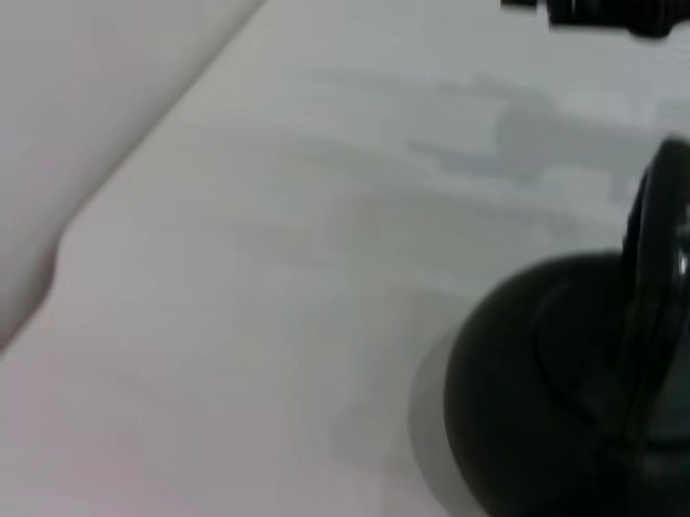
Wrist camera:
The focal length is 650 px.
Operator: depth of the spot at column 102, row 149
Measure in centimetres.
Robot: Roughly 41.4 centimetres.
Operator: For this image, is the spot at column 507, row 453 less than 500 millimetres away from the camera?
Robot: Yep.
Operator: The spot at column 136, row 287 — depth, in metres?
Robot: Roughly 0.376 metres.
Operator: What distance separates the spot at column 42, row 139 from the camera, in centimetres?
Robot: Roughly 36.6 centimetres.
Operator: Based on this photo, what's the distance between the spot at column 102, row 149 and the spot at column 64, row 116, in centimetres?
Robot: Roughly 4.1 centimetres.
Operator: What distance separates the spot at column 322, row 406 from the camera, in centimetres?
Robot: Roughly 31.5 centimetres.
